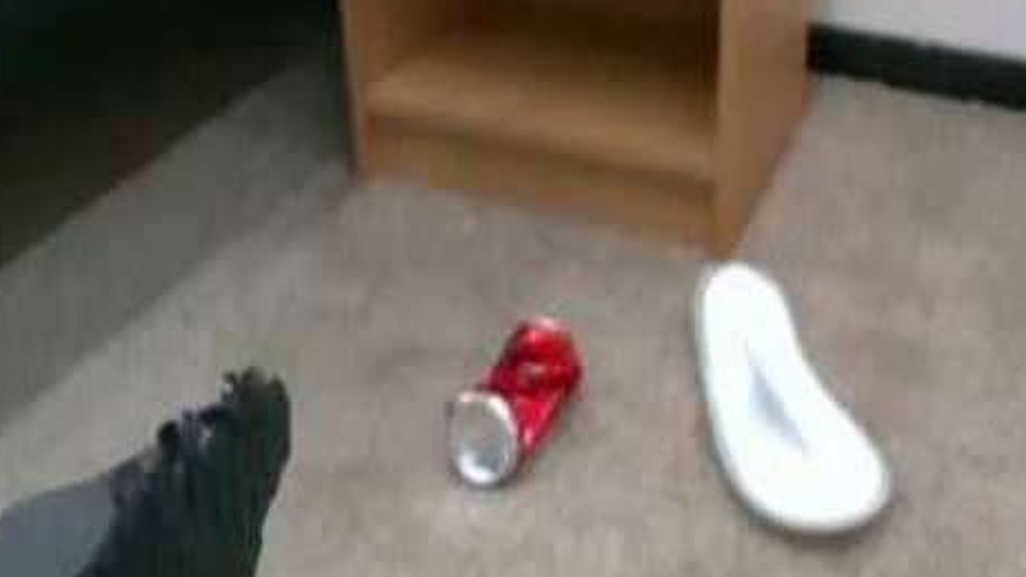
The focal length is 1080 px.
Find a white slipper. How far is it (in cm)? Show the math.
Location: (800, 460)
Endpoints: (715, 441), (819, 377)
Apparent size = sqrt((819 - 715)^2 + (441 - 377)^2) = 122 px
Actual size: about 8.7 cm
Distance = focal length * actual size / apparent size = 1080 * 8.7 / 122 = 77.0 cm
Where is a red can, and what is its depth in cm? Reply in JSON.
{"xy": [505, 416], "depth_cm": 75.0}
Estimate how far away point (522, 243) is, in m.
1.01
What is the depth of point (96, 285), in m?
0.96
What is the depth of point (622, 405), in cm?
83.9
